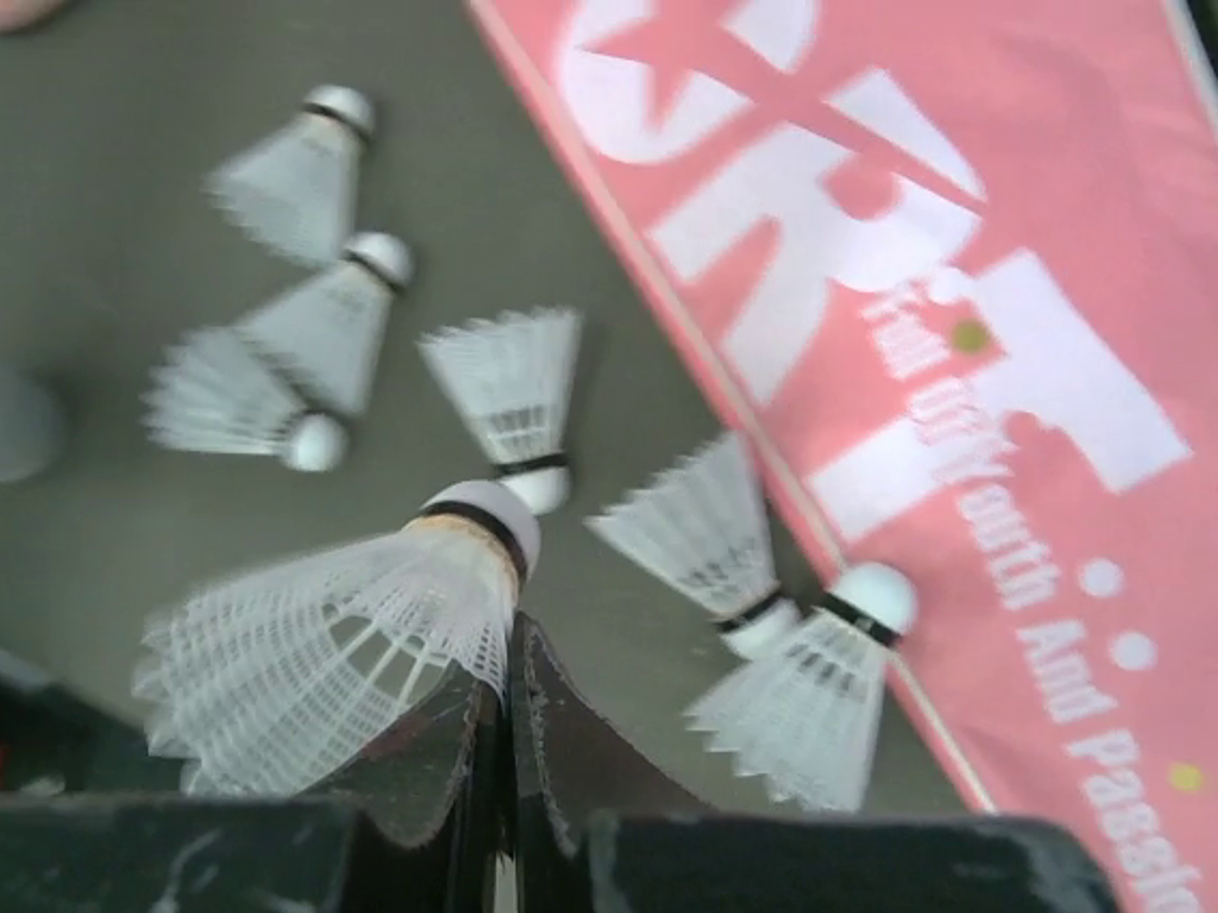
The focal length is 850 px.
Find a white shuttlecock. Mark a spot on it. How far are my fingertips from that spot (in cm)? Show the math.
Where the fingertips would meet: pixel (509, 637), depth ~ 14.9 cm
White shuttlecock: pixel (288, 192), depth ~ 36.6 cm
Ahead = object depth - fingertip depth = 36.6 - 14.9 = 21.7 cm
Right of the fingertips ~ -10.2 cm
Down from the fingertips ~ -16.5 cm
Distance = sqrt(ahead**2 + right**2 + down**2) = sqrt(21.7**2 + (-10.2)**2 + (-16.5)**2) = 29.1 cm
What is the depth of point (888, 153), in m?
0.289
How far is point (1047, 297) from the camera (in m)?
0.267
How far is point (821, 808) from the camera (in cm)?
25.7
